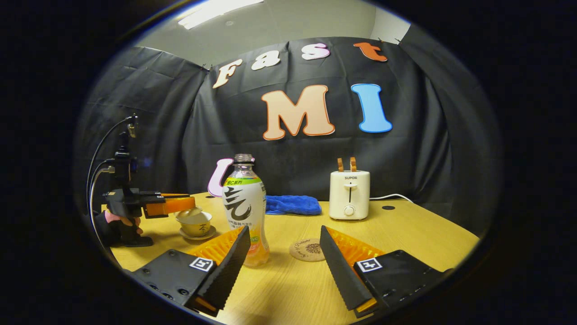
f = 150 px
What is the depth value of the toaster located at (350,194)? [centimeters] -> 39.7 centimeters
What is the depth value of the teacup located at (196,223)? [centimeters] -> 24.3 centimeters
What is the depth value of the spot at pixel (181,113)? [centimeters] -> 90.6 centimeters
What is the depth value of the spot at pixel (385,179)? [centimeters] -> 57.3 centimeters
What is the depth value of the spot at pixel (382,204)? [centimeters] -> 52.8 centimeters
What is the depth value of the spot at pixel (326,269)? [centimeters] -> 17.7 centimeters
